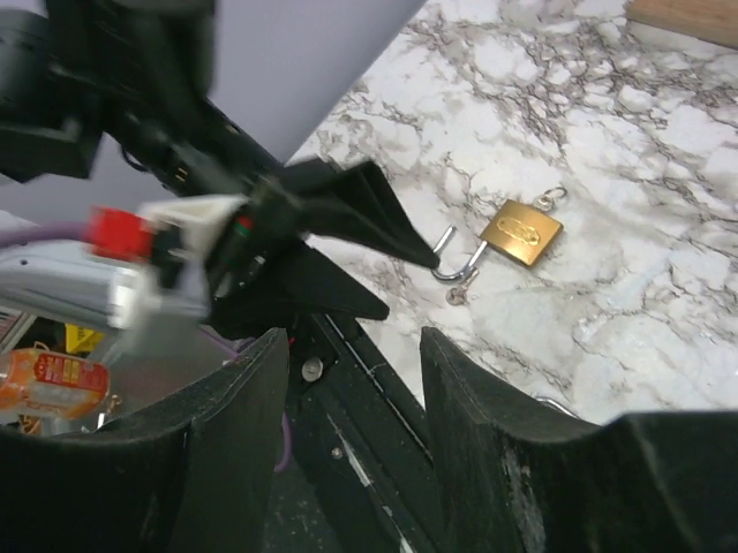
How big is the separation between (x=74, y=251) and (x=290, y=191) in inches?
12.92

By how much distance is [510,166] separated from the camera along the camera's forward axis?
495 millimetres

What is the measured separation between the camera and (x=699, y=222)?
0.374 m

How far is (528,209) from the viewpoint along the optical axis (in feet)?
1.472

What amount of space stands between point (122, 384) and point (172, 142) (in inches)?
24.98

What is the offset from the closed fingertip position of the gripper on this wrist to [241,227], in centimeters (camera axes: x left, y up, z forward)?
(5.9, 4.5, 7.6)

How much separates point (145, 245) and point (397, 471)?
34.7cm

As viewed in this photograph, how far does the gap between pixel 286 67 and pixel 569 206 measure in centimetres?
47.5

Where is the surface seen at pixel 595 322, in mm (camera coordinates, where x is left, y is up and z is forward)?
(-194, -37, 391)

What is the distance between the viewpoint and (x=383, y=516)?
0.429 metres

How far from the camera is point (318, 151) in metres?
0.691

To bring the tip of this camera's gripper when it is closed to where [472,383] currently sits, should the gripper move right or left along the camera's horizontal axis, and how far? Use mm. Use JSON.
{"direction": "right", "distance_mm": 27}

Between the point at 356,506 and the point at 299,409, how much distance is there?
131 millimetres

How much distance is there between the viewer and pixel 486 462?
0.062 meters

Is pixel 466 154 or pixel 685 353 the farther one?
pixel 466 154

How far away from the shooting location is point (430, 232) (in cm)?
52.2

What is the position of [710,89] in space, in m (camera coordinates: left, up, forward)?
(-0.309, 0.173, 0.408)

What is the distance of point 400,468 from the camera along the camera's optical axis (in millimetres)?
439

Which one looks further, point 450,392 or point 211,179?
point 211,179

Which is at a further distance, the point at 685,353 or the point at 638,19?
the point at 638,19

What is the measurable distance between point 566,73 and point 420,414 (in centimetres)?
40.4

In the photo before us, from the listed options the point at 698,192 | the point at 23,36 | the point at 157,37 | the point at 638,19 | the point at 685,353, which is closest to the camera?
the point at 157,37

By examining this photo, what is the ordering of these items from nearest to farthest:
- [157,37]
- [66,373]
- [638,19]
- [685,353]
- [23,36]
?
1. [157,37]
2. [23,36]
3. [685,353]
4. [638,19]
5. [66,373]

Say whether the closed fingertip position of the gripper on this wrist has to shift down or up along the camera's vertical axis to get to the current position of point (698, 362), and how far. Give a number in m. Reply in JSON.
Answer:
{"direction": "down", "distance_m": 0.044}

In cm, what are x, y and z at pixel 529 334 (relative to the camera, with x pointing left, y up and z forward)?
(-14.6, -5.2, 41.8)

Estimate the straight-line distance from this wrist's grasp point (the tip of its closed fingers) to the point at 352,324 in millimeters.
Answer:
392

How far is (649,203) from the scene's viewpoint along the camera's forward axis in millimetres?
402
